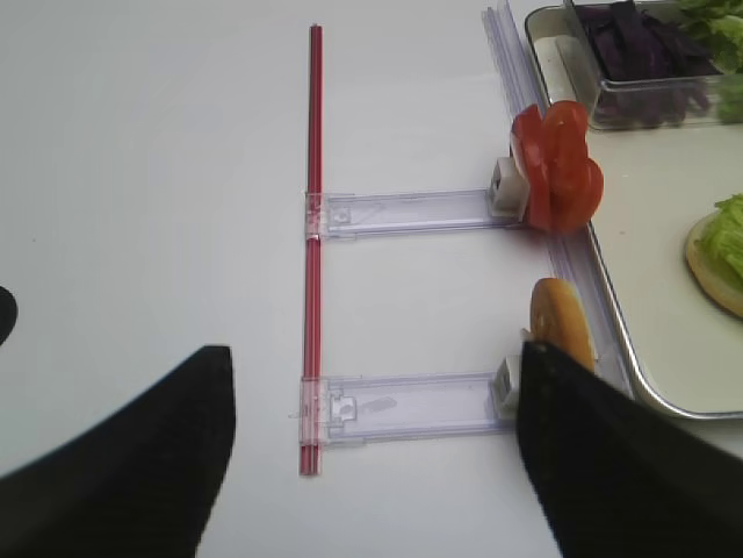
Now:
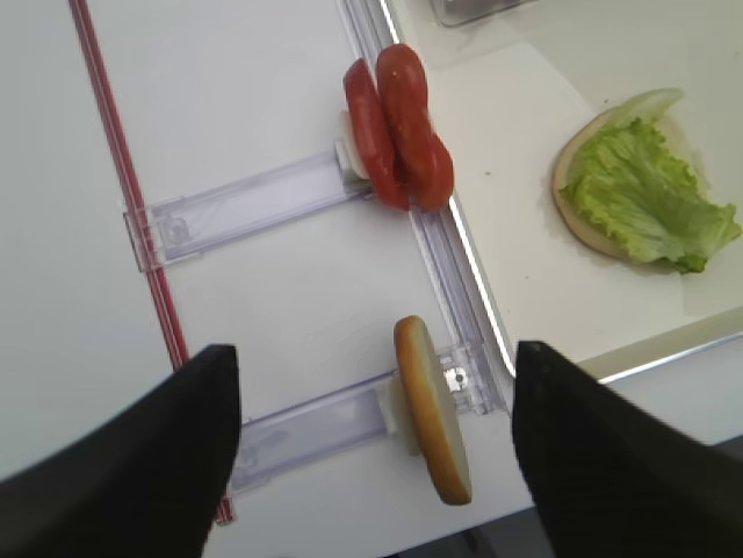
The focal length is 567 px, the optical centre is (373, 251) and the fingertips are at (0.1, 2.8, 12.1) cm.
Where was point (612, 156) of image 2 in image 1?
out of view
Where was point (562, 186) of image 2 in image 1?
[698, 238]
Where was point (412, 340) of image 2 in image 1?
[560, 291]
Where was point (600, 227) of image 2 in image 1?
[733, 271]
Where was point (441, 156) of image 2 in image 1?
[595, 171]
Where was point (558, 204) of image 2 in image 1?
[691, 264]
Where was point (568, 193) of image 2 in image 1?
[703, 244]
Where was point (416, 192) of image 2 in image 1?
[559, 214]
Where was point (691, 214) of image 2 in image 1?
out of view
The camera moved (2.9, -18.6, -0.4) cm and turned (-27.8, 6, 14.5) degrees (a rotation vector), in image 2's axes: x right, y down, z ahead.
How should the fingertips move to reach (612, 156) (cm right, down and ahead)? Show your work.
Same point in image 1: out of view, so can't triangulate
Depth: about 31.8 cm
Right of the camera = (x - centre x) * depth / focal length = (612 - 373) * 31.8 / 567 = 13.4 cm
Down from the camera = (y - centre y) * depth / focal length = (156 - 251) * 31.8 / 567 = -5.3 cm
From the fingertips = (right, down, depth) - fingertips = (13.4, -5.3, 31.8) - (0.1, 2.8, 12.1) = (13.3, -8.1, 19.7) cm
Would the fingertips close on that exact spot? no
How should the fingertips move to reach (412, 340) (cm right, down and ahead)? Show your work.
Same point in image 1: (560, 291)
Lens distortion: small
Corrected for the turn = (560, 291) rotated by (27.8, -6, -14.5) degrees = (479, -40)
Parallax in y = -40 - 340 = -380 px
Pixels from centre = -40 - 251 = -291 px
Depth = (focal length * move down - pixels from centre * move ahead) / parallax = (567 * (-18.6) - (-291) * (-0.4)) / (-380) = (-10546.2 - 116.4) / (-380) = -10662.6 / (-380) = 28.1 cm
Right of the camera = (x - centre x) * depth / focal length = (412 - 373) * 28.1 / 567 = 1.9 cm
Down from the camera = (y - centre y) * depth / focal length = (340 - 251) * 28.1 / 567 = 4.4 cm
From the fingertips = (right, down, depth) - fingertips = (1.9, 4.4, 28.1) - (0.1, 2.8, 12.1) = (1.8, 1.6, 16.0) cm
Would the fingertips close on that exact spot? no
